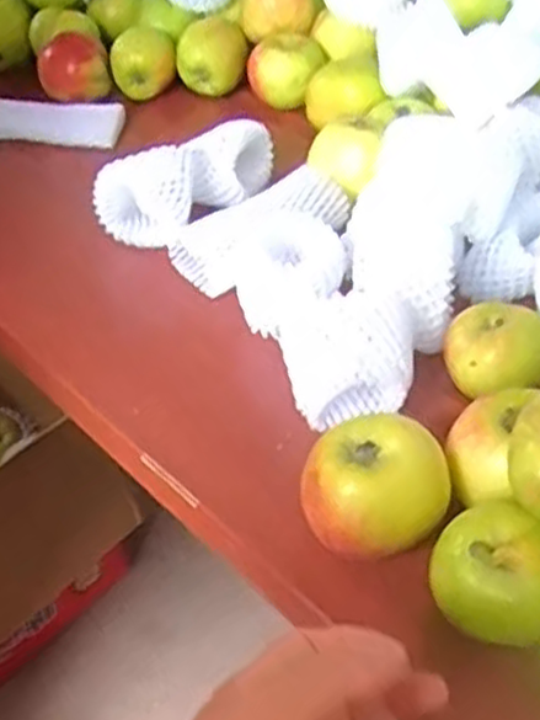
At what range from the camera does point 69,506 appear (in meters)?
0.731

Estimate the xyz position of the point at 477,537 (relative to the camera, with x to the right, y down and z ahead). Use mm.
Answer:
(89, 76, 372)

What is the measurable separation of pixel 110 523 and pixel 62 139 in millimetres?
345

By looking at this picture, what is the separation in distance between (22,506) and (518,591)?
0.464m

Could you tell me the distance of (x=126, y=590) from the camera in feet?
3.086

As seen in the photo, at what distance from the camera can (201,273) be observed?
0.612m

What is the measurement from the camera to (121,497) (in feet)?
2.468

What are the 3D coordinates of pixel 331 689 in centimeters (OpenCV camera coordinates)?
(1.8, 9.6, 24.7)

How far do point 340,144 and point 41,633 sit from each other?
546 mm

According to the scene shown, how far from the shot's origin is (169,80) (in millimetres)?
844

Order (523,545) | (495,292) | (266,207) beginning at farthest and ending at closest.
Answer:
1. (266,207)
2. (495,292)
3. (523,545)

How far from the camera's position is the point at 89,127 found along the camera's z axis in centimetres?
80.1

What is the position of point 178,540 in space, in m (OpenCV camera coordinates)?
(-0.101, 0.200, 0.945)

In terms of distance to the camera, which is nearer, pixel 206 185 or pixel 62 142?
pixel 206 185

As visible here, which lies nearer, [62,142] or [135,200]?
[135,200]

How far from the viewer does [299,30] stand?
0.827 metres

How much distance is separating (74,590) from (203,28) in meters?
0.551

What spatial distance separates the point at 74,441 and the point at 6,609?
15.7 cm

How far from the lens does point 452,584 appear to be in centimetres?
37.3

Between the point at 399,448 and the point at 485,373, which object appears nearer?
the point at 399,448

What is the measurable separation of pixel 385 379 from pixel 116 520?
36.9 centimetres

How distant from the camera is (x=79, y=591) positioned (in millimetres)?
864

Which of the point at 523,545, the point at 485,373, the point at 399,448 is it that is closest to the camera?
the point at 523,545
